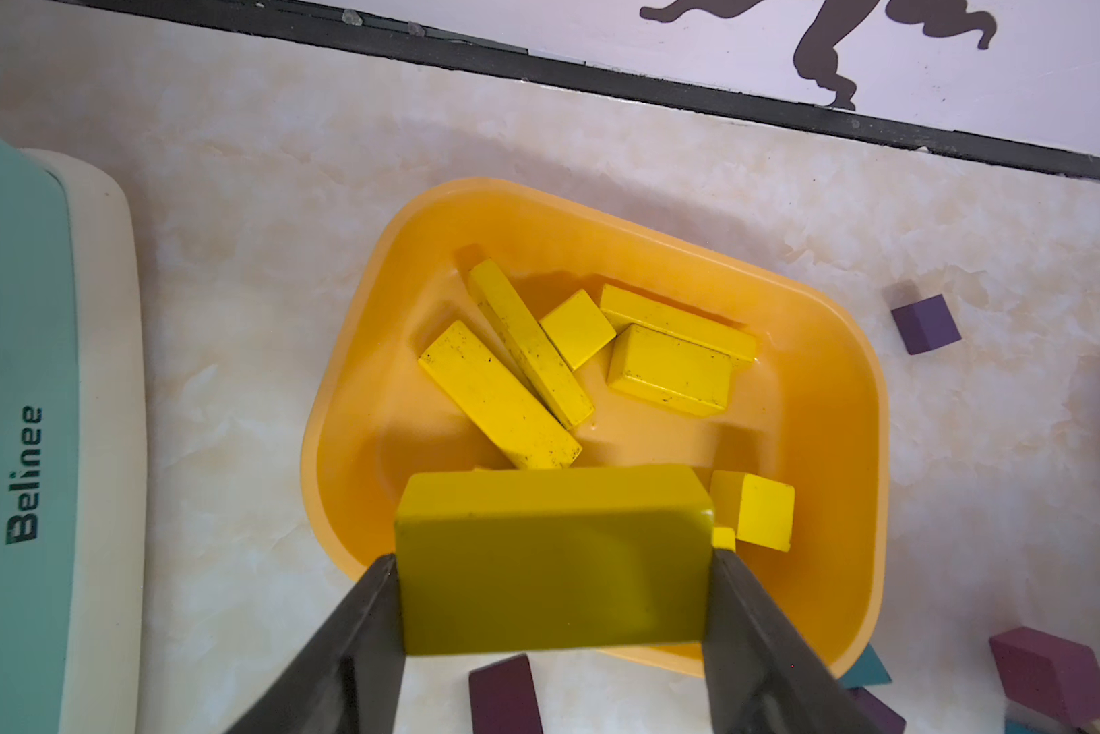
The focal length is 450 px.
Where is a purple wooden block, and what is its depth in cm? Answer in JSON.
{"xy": [503, 699], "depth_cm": 20.6}
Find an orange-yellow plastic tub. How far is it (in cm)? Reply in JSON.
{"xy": [800, 429], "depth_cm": 25.5}
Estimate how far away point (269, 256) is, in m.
0.242
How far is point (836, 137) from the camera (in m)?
0.366
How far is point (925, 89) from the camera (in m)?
0.364
